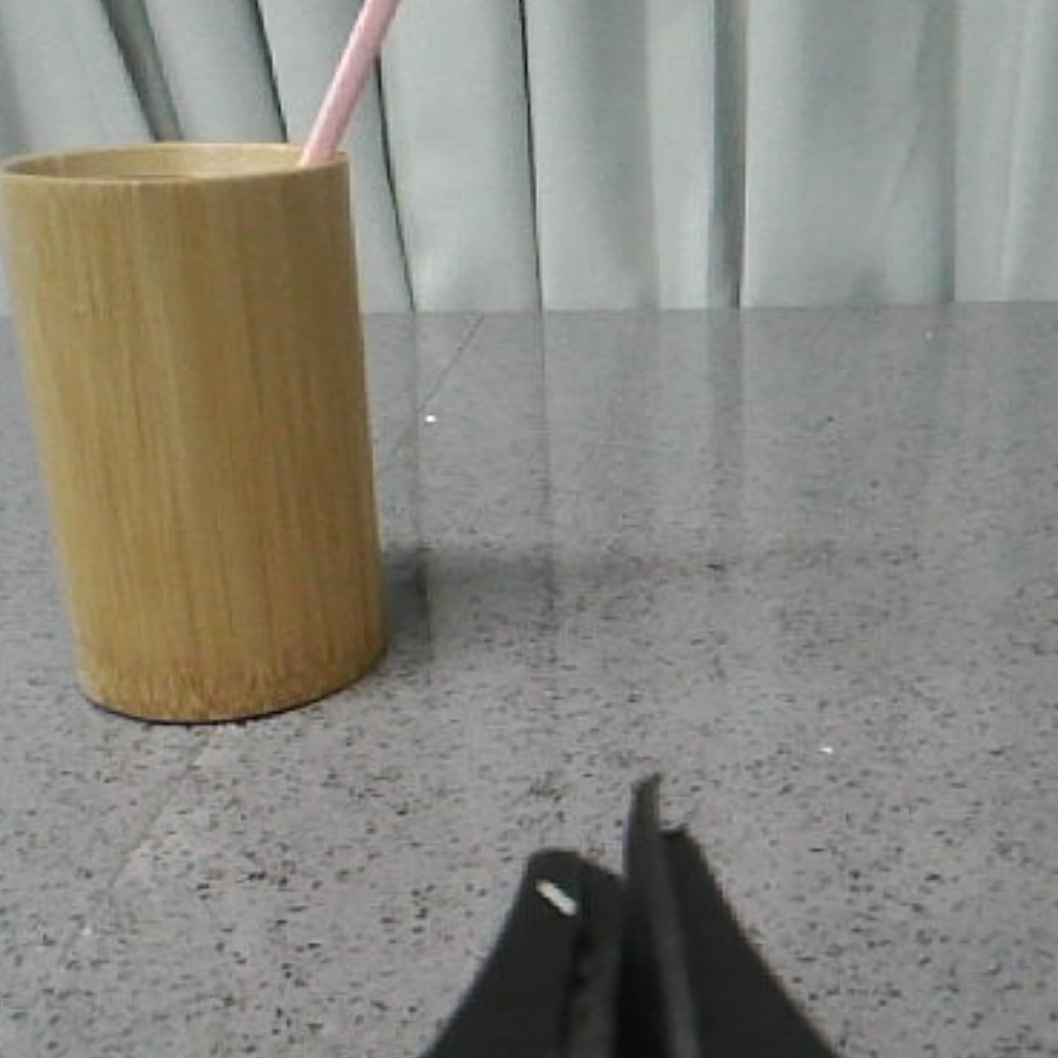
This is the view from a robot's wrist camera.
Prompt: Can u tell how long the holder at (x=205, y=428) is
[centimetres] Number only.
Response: 15.1

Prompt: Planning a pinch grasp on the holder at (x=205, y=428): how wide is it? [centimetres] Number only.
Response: 7.6

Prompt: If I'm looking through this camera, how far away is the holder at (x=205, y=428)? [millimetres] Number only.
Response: 321

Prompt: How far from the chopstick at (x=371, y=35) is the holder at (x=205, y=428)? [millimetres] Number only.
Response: 100

